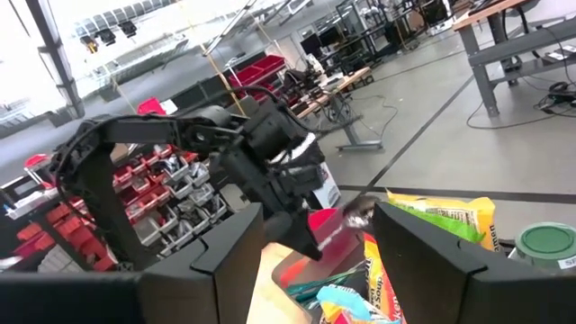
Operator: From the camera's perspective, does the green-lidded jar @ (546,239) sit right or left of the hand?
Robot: Right
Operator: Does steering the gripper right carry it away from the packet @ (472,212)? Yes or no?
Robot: No
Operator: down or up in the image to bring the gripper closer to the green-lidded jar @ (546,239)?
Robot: Down
